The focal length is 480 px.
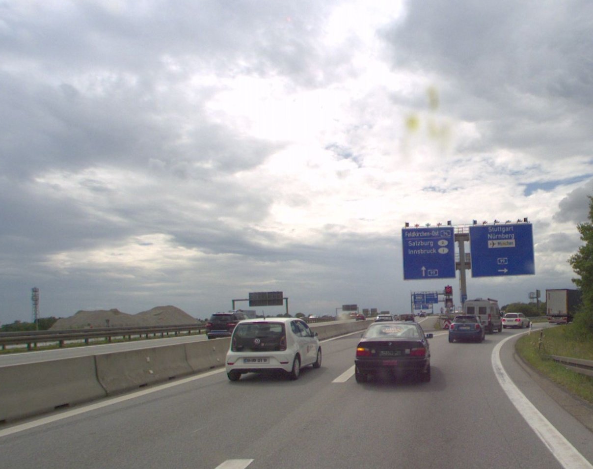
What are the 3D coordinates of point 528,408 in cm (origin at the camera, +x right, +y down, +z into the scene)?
(347, 256, 632)

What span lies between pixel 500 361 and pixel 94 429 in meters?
10.6

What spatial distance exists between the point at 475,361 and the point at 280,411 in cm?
802

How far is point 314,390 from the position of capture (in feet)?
30.8

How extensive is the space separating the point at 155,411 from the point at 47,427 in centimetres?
138

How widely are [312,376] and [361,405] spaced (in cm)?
430

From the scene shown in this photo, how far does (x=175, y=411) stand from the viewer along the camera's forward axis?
26.6 feet

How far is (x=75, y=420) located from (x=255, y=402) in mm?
2587

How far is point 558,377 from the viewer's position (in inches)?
351

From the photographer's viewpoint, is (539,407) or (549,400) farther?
(549,400)

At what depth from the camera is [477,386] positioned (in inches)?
344

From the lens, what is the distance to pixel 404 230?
5154 centimetres

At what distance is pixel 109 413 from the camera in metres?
8.33

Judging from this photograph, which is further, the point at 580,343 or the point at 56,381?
the point at 580,343

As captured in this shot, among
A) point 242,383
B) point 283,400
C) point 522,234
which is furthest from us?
point 522,234

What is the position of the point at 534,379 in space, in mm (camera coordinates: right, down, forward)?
(5178, 3069, 9258)

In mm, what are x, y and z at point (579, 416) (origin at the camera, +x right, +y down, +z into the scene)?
(3987, 2508, 5780)

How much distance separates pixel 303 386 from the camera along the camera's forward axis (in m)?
10.1

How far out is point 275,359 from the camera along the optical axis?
10148 millimetres

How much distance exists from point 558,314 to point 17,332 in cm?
4702

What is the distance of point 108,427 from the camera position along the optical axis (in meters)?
7.16

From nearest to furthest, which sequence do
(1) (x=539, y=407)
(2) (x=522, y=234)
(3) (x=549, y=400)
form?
(1) (x=539, y=407) < (3) (x=549, y=400) < (2) (x=522, y=234)
